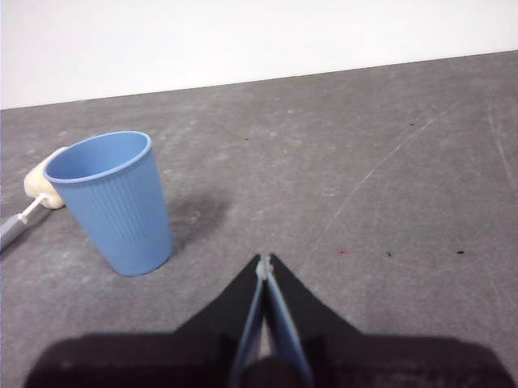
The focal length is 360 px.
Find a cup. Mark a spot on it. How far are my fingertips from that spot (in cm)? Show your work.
Where the fingertips would meet: at (265, 263), depth ~ 13.4 cm
Cup: at (114, 203), depth ~ 27.0 cm
Forward = object depth - fingertip depth = 27.0 - 13.4 = 13.6 cm
Right of the fingertips ~ -11.1 cm
Down from the fingertips ~ -1.8 cm
Total distance = sqrt(forward**2 + right**2 + down**2) = sqrt(13.6**2 + (-11.1)**2 + (-1.8)**2) = 17.6 cm
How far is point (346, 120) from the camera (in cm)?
52.1
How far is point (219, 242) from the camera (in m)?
0.34
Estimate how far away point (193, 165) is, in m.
0.48
